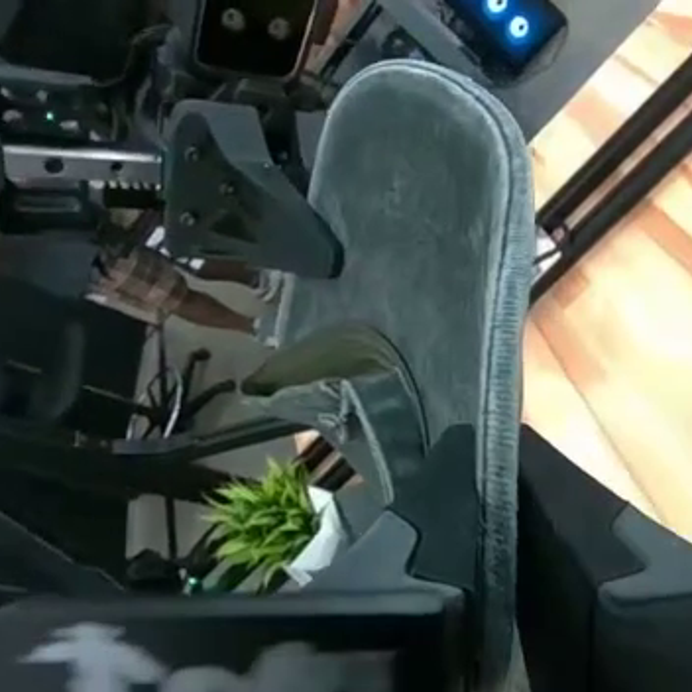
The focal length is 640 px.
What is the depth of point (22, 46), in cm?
23.6
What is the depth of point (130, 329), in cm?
325.1
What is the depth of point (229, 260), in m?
0.24
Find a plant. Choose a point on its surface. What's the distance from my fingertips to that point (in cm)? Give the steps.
Where the fingertips would meet: at (498, 460), depth ~ 10.9 cm
Plant: at (264, 518), depth ~ 64.5 cm
Ahead = object depth - fingertip depth = 64.5 - 10.9 = 53.6 cm
Right of the fingertips ~ -18.5 cm
Down from the fingertips ~ 15.0 cm
Straight-line distance = sqrt(ahead**2 + right**2 + down**2) = sqrt(53.6**2 + (-18.5)**2 + 15.0**2) = 58.7 cm
